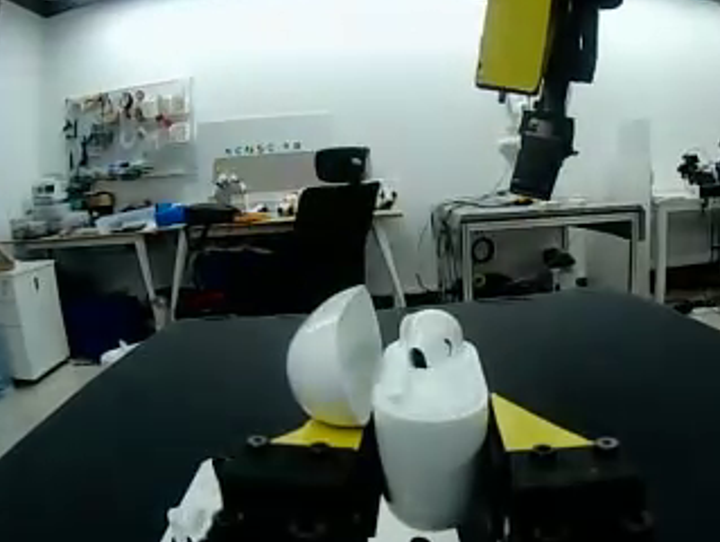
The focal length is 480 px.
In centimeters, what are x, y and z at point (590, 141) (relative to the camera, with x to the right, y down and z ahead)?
(156.3, -87.9, 290.1)

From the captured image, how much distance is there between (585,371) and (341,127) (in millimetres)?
2815

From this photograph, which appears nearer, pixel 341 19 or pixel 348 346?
pixel 348 346

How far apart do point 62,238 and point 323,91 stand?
196.0 centimetres

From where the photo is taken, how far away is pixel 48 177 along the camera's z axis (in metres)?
3.143

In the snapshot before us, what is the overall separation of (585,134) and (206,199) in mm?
2639

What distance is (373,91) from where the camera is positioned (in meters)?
2.956

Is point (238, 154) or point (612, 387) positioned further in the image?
point (238, 154)

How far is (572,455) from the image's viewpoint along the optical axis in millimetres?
79

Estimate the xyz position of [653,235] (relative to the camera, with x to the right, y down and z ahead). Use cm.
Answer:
(187.4, -19.4, 264.4)

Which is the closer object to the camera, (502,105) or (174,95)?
(502,105)

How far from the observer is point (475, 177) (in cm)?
299.8

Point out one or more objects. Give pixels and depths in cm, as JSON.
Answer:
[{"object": "case", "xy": [432, 434], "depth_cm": 9.3}]

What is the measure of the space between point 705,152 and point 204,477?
3840mm

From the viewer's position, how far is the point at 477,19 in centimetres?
284.3

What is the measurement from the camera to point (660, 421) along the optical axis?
11.42 inches

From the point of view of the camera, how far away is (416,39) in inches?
113.72

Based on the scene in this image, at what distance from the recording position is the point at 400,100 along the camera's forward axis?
2.954 meters
